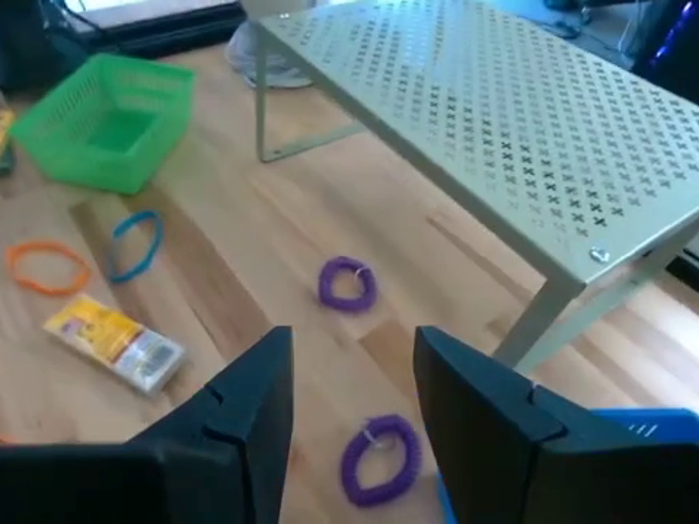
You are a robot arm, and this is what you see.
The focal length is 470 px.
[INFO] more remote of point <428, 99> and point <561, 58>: Point <561, 58>
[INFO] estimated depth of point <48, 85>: 514 mm
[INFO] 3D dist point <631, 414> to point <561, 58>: 266 mm
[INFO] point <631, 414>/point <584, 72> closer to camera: Point <631, 414>
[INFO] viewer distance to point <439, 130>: 294 mm
